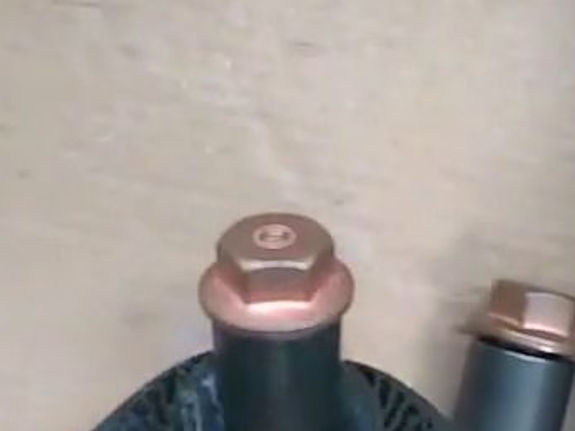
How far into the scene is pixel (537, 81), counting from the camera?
Roughly 14.9cm.
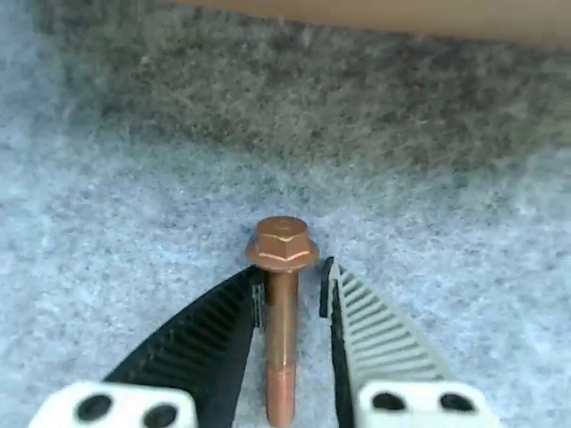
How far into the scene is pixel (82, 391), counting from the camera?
Roughly 7.4cm.
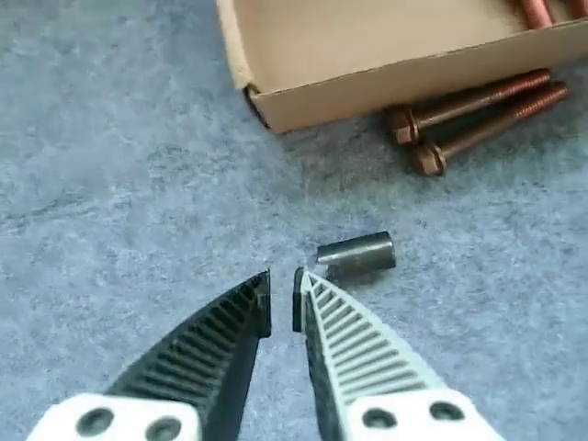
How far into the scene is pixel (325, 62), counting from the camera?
Roughly 20.2cm.
